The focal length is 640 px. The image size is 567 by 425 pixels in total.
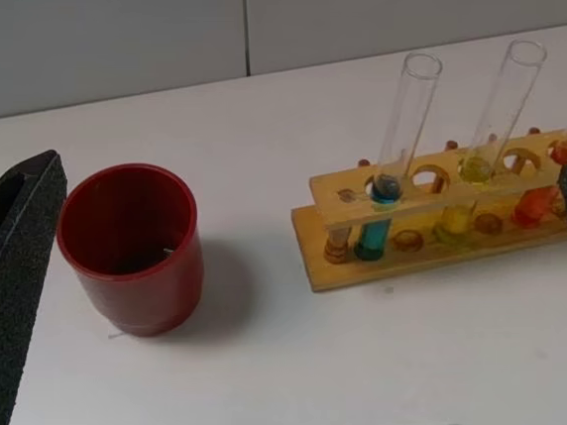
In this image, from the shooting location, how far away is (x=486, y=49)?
0.590m

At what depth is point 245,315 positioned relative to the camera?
438mm

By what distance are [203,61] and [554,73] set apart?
0.311 m

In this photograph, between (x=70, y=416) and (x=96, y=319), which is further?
(x=96, y=319)

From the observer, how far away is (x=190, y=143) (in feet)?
1.722

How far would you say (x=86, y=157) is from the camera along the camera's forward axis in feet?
1.691

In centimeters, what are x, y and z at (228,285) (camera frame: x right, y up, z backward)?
(-3.9, -5.1, -45.1)

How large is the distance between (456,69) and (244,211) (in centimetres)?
24.1

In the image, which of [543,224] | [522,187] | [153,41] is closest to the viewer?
[522,187]

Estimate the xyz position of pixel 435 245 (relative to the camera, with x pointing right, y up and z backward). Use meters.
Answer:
(0.107, -0.023, -0.455)

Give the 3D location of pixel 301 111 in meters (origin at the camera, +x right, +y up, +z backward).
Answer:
(0.015, 0.087, -0.545)

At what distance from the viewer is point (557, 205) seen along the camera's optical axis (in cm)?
46.7

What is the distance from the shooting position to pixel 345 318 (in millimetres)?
436

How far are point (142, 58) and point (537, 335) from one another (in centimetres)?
36.5

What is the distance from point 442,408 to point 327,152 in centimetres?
21.6

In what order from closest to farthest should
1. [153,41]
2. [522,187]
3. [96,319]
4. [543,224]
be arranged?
[522,187] → [96,319] → [543,224] → [153,41]

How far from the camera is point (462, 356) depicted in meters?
0.421

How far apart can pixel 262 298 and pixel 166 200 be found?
0.321 feet

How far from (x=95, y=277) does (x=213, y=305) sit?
4.39 inches

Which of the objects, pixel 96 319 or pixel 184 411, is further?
pixel 96 319

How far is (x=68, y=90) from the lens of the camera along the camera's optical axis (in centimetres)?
53.2

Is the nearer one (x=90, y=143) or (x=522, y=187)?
(x=522, y=187)

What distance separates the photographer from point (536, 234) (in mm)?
459
